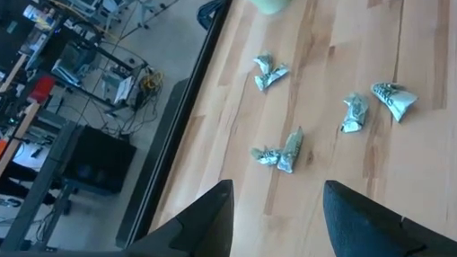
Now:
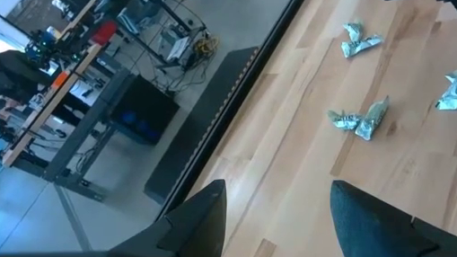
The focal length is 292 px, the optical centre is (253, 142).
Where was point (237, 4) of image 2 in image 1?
[174, 35]
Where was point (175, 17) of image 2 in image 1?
[114, 59]
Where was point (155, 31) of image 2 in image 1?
[97, 77]
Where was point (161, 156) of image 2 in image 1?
[127, 203]
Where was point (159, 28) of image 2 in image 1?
[100, 72]
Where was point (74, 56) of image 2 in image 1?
[10, 120]
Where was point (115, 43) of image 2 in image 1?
[57, 95]
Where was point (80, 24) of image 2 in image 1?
[14, 83]
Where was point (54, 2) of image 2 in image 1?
out of view
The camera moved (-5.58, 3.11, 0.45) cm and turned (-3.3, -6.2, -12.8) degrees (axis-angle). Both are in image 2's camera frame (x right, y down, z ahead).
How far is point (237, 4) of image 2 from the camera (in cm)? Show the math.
Same point in image 1: (174, 35)
Lens distortion: small
With the camera's turn undone = (174, 35) rotated by (3.3, 6.2, 12.8) degrees = (233, 6)
Disparity in x = 233 - 237 = -4 px, too small to triangulate
Estimated depth: about 331.4 cm
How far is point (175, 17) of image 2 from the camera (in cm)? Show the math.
Same point in image 1: (114, 59)
Lens distortion: small
With the camera's turn undone = (114, 59) rotated by (3.3, 6.2, 12.8) degrees = (171, 19)
Disparity in x = 171 - 175 = -4 px, too small to triangulate
Estimated depth: about 342.5 cm
